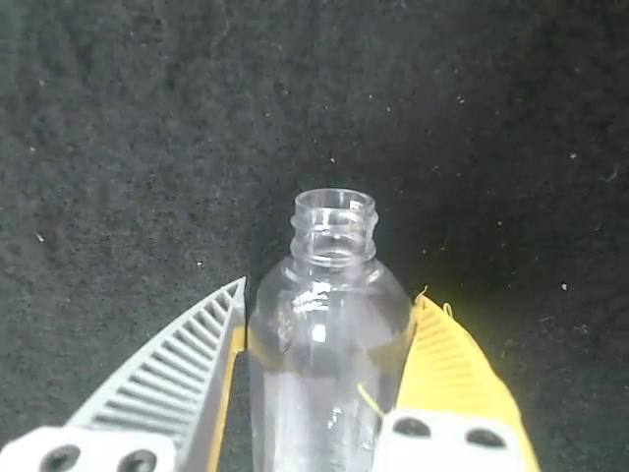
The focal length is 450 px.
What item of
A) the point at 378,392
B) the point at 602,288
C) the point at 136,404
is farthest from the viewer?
the point at 602,288

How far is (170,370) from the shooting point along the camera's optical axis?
93 millimetres

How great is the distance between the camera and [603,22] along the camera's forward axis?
0.103 m

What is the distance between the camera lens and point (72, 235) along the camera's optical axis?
0.130 metres

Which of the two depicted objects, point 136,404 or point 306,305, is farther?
point 306,305

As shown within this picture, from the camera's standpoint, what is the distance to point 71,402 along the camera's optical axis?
6.03 inches

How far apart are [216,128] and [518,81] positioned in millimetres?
76

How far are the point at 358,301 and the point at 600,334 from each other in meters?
0.082

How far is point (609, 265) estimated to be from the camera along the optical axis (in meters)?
0.125

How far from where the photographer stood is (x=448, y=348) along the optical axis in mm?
103

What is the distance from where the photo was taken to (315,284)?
107mm

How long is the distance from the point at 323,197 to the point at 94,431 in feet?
0.231

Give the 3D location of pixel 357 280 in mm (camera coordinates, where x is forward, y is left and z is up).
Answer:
(107, -13, -12)

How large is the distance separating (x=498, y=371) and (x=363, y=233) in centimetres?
7.1

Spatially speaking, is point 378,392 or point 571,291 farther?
point 571,291

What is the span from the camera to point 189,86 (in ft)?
0.370

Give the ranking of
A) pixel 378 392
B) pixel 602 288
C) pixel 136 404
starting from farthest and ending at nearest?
1. pixel 602 288
2. pixel 378 392
3. pixel 136 404

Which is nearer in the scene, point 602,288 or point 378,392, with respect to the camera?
point 378,392

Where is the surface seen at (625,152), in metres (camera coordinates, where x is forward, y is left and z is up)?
(0.114, -0.082, 0.020)

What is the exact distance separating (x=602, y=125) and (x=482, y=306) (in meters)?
0.057

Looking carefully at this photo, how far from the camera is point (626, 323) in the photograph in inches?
5.18

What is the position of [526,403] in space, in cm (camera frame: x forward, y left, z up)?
(14.4, -7.1, -5.5)
